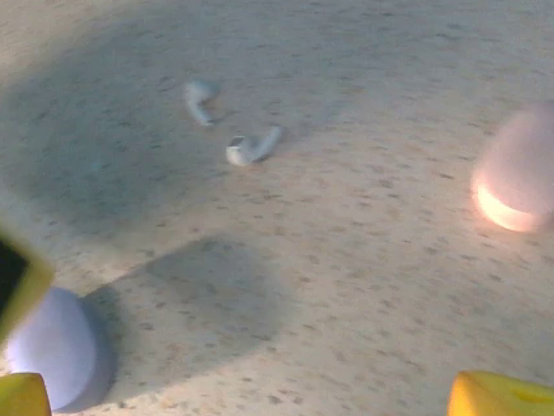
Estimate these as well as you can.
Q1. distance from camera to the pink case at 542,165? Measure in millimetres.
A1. The pink case at 542,165 sits about 217 mm away.

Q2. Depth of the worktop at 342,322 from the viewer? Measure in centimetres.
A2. 22.7 cm from the camera.

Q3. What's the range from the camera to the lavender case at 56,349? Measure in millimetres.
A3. 217 mm or so.

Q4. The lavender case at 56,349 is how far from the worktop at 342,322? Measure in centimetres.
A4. 12.6 cm or so.

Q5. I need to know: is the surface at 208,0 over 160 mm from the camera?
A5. Yes.

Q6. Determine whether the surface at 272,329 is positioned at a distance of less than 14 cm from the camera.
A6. No.

